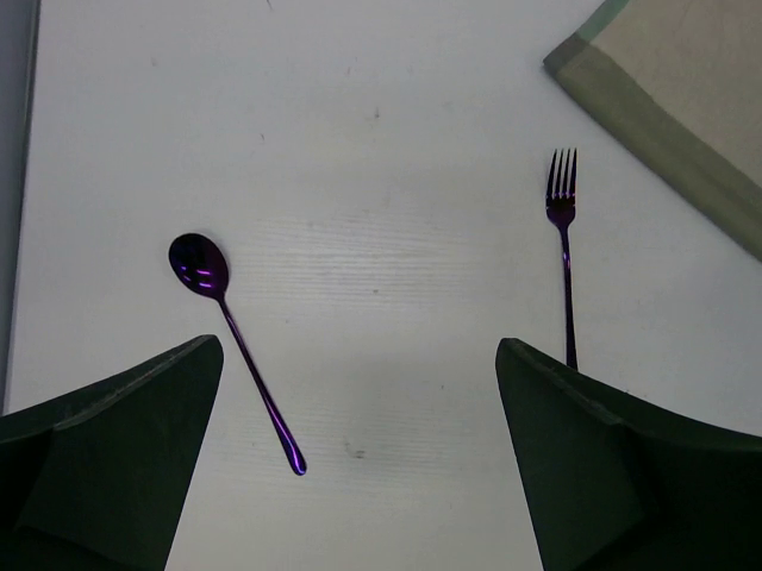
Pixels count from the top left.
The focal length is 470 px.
<question>Would moving the matching purple fork at [564, 256] a bit to the left, as the camera sees it, bring it sideways closer to the shiny purple spoon at [238, 339]?</question>
<answer>yes</answer>
<question>From this camera angle, which side of the shiny purple spoon at [238, 339] should you avoid searching to find the matching purple fork at [564, 256]: left or right?</question>
<answer>left</answer>
